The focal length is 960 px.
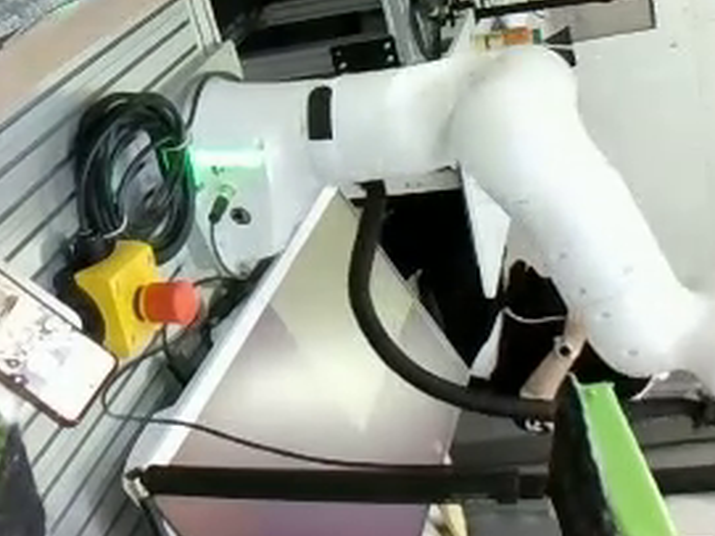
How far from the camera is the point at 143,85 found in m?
0.906

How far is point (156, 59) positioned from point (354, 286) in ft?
1.217

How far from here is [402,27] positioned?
6.425 feet

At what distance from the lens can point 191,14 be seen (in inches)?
39.63

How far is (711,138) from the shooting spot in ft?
10.751

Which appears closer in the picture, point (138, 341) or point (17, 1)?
point (17, 1)

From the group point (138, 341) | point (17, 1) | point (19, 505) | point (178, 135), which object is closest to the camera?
point (19, 505)

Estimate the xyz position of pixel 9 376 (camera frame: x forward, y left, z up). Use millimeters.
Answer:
(589, 223, -73)

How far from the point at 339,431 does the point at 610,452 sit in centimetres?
94.8

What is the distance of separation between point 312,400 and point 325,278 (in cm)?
17.1

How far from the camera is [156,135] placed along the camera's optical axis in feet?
2.878

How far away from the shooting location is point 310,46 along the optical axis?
225.1cm

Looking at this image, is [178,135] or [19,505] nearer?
[19,505]

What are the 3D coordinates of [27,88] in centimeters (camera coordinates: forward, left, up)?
(52.6, 19.1, 10.3)

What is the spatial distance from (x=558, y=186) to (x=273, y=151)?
28.5cm

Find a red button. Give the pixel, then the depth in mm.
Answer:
[183, 302], 772 mm

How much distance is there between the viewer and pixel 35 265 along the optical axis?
2.423ft

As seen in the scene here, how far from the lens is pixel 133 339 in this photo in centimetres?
77.0
